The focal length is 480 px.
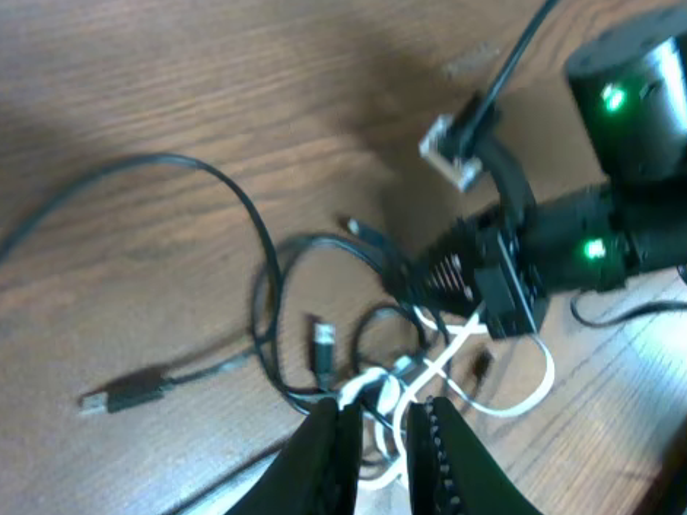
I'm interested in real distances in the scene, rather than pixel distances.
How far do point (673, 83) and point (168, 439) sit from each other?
0.994ft

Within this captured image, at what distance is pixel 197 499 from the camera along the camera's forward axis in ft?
0.896

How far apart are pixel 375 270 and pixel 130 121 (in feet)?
0.621

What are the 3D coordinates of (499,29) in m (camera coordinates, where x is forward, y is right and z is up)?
(0.472, 0.161, 0.234)

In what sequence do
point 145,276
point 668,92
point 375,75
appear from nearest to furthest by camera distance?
point 668,92
point 145,276
point 375,75

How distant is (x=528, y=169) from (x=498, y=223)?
0.212m

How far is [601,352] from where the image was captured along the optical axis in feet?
1.363

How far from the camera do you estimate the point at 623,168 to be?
206mm

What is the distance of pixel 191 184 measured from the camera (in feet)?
1.041

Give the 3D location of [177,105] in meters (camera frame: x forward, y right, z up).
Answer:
(0.327, -0.110, 0.102)

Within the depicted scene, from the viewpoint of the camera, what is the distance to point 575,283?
250 millimetres

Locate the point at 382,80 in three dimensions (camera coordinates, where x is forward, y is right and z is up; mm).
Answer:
(398, 34, 149)

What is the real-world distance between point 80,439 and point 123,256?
0.102 meters

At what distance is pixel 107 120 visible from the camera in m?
0.308

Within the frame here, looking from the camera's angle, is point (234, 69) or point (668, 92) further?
point (234, 69)

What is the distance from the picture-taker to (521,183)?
0.884ft

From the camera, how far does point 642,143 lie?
0.630ft

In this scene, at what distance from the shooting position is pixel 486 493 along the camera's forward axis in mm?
58

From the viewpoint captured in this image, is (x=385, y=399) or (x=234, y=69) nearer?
(x=385, y=399)

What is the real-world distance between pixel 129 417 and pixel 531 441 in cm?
28.9

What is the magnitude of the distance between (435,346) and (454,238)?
0.105m

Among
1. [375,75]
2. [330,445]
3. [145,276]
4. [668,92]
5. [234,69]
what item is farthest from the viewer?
[375,75]

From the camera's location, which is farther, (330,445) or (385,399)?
(385,399)
